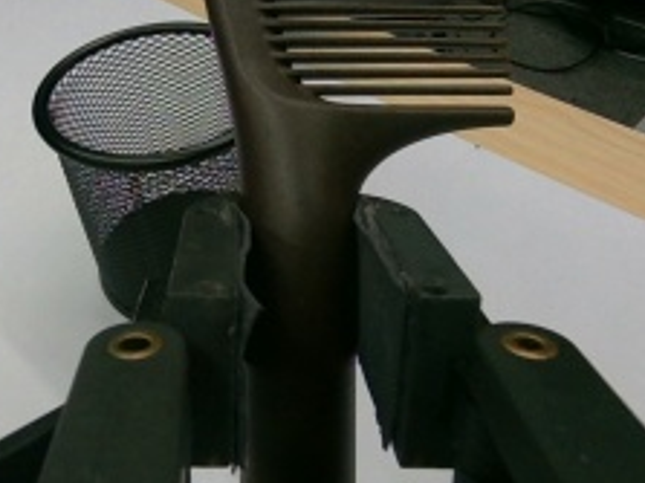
Q1. How much distance separates the camera from the cup at (140,111) (cm)? Roughly is fine.
A1. Approx. 27 cm

Q2. Under 20 cm from the camera, the dark brown comb at (313,137)?
A2. Yep

Q3. Which one is farther, camera-wise: point (39,76) or point (345,30)?
A3. Point (39,76)

Q4. Relative to the camera, is point (394,472) farther off than point (458,371)?
A4. Yep

Q5. closest to cam between point (342,65) and point (507,377)?
A5. Point (507,377)

